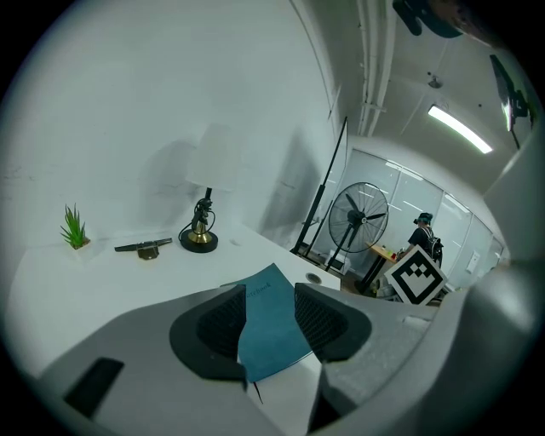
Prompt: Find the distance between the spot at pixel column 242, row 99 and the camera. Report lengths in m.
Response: About 0.411 metres.

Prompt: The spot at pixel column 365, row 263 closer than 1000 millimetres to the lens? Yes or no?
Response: no

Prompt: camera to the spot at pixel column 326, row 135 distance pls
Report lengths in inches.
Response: Estimated at 59.1 inches.

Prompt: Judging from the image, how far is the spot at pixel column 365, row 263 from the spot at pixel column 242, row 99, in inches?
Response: Somewhere around 123.0 inches.

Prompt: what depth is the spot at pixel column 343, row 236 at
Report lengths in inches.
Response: About 54.2 inches.

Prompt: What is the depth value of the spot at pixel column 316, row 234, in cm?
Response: That's 210.3 centimetres.

